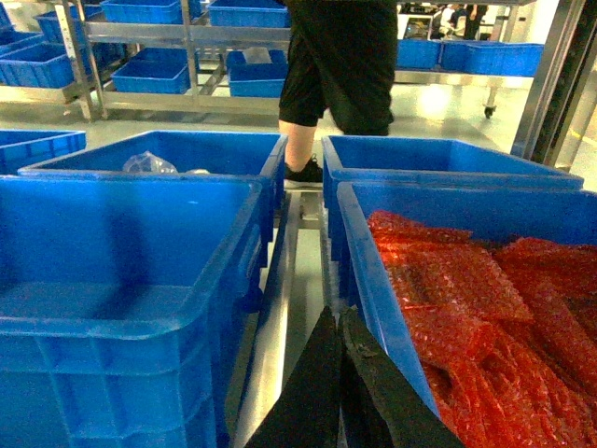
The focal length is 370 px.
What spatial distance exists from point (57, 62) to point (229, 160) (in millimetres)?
1837

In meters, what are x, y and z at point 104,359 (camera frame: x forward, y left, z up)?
(0.194, 0.106, -0.068)

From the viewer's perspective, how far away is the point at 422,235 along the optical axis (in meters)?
0.464

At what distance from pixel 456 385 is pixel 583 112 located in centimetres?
76.4

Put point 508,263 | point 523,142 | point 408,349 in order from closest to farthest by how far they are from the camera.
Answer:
1. point 408,349
2. point 508,263
3. point 523,142

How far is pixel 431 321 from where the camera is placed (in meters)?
0.332

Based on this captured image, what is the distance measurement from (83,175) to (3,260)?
0.587ft

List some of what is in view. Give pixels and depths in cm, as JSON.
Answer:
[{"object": "box", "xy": [121, 279], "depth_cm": 53.1}]

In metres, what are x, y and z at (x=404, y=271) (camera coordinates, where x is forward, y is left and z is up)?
(0.414, -0.108, -0.045)

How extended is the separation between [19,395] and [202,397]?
0.100 meters

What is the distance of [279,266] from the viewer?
1.754 feet

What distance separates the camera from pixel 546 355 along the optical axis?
0.320 metres

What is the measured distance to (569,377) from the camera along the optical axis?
0.295 m

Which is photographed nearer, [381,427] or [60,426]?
[381,427]

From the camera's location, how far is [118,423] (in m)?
0.212

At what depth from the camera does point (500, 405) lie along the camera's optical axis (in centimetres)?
25.4

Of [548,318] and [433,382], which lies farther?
[548,318]

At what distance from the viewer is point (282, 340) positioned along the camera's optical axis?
0.408m
